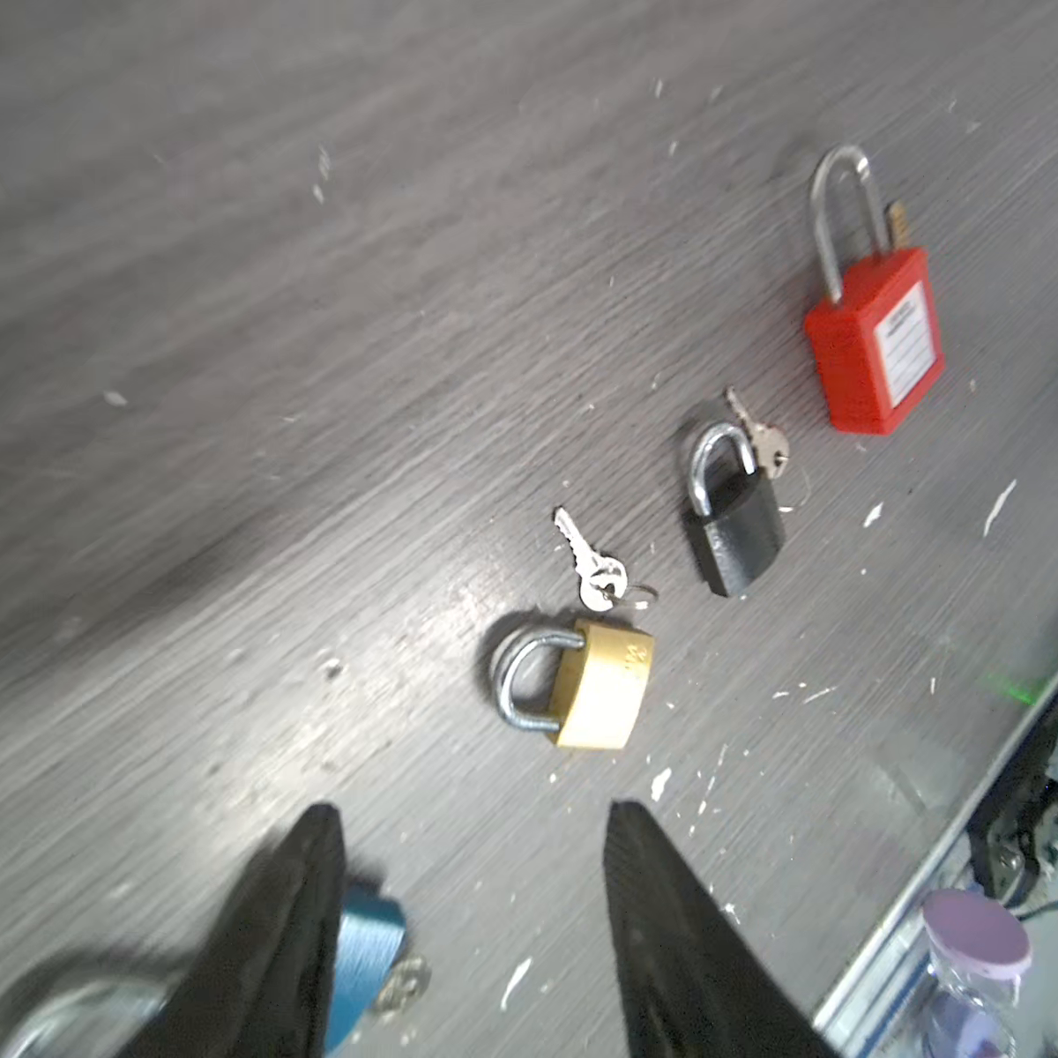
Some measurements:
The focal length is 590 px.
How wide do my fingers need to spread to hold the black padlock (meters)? About 0.030 metres.
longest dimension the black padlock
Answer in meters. About 0.051 metres.
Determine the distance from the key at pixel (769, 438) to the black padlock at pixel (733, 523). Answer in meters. About 0.037 metres.
